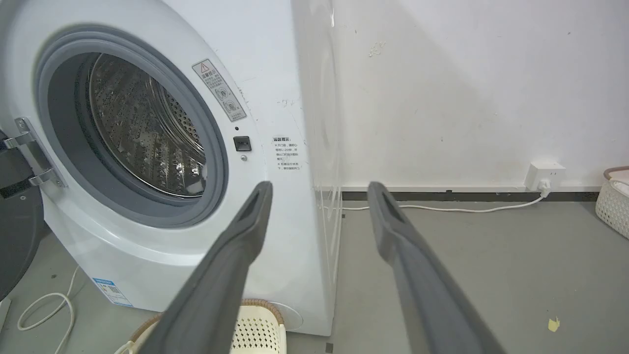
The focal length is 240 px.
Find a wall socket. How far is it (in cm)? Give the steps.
Position in the image: (544, 170)
Edge pixels: (526, 176), (564, 176)
Size in pixels = 564 - 526 = 38 px
True size ≈ 11.9 cm
Depth = focal length × true size / size in pixels = 240 × 11.9 / 38 = 75.2 cm
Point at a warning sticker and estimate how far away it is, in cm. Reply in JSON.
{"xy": [204, 68], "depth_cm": 29.7}
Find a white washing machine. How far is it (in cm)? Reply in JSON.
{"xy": [114, 67], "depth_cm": 46.6}
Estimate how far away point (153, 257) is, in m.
0.494
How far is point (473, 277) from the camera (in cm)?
63.5
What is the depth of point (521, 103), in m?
0.715
